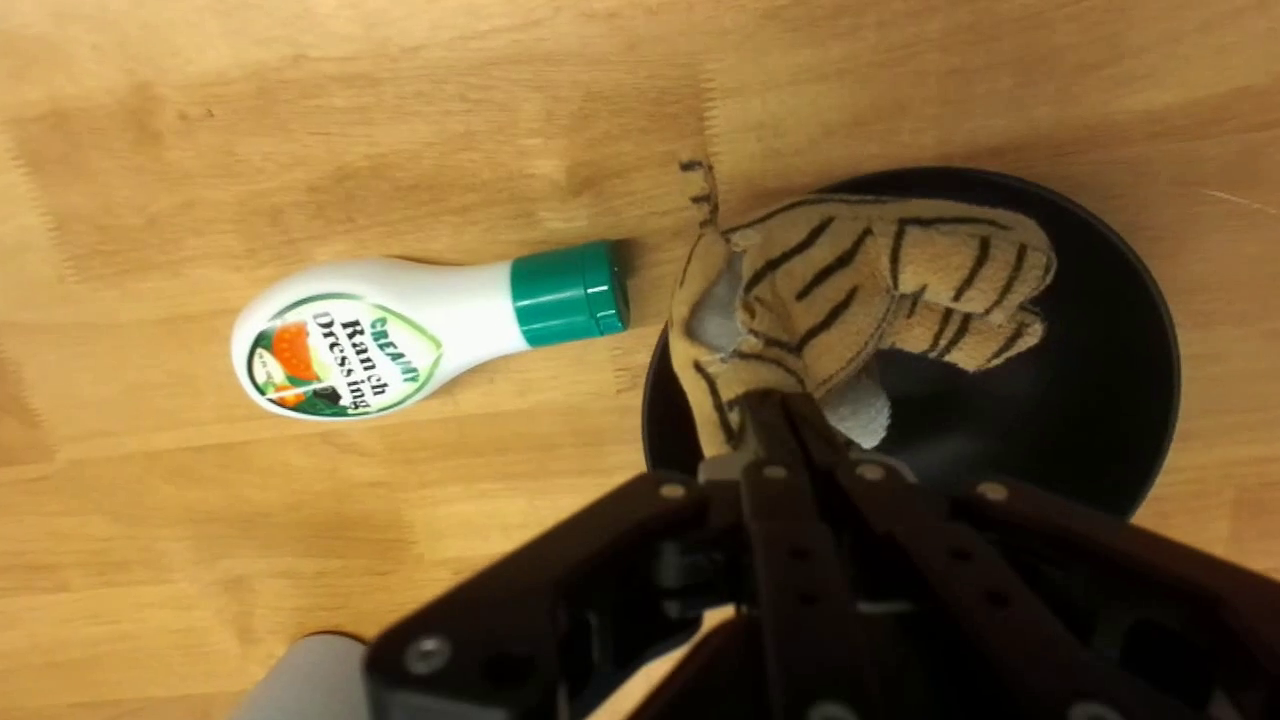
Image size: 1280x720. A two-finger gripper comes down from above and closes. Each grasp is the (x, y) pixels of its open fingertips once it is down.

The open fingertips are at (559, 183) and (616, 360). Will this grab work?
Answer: No

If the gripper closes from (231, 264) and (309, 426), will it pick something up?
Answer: No

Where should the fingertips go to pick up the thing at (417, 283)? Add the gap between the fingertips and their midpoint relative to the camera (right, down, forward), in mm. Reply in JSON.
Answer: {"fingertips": [[412, 220], [476, 391]], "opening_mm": 74, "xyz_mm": [-79, -21, 292]}

